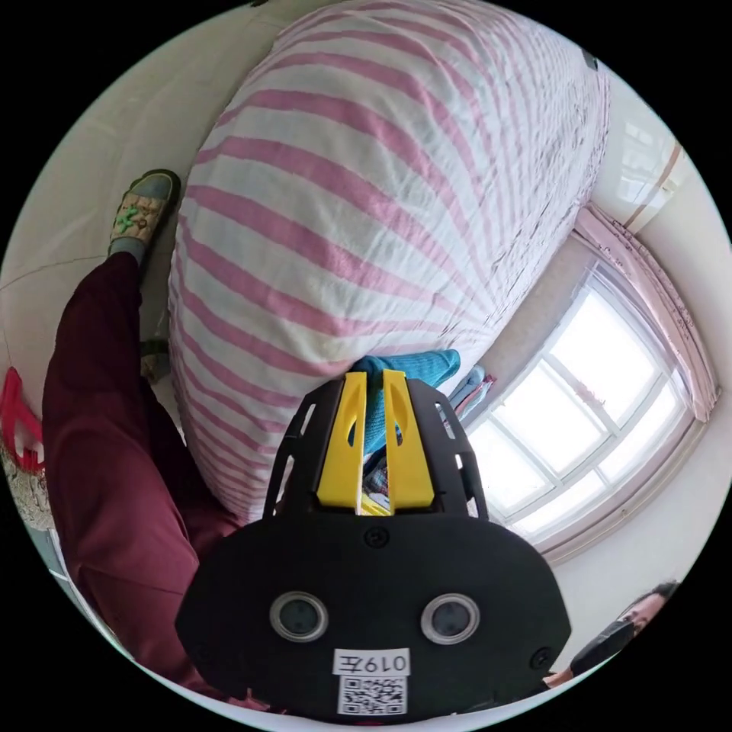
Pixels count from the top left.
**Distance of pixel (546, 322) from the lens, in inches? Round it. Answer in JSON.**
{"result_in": 54}

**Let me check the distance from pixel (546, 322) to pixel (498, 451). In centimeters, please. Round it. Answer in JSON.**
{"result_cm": 137}

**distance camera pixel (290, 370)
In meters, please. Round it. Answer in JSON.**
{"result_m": 0.12}

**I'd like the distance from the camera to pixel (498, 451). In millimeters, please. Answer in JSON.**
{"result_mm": 1949}

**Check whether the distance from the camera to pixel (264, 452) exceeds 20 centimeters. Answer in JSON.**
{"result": false}

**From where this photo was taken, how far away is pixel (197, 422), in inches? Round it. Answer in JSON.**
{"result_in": 6}

